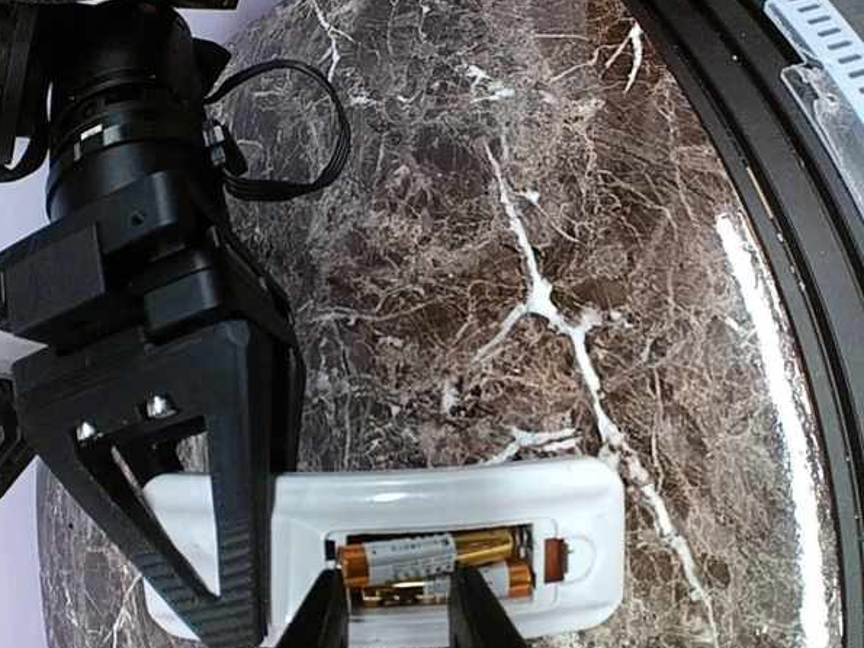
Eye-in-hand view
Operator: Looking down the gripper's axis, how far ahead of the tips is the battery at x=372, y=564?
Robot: 0.4 in.
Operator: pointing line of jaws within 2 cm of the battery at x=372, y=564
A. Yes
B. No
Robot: A. Yes
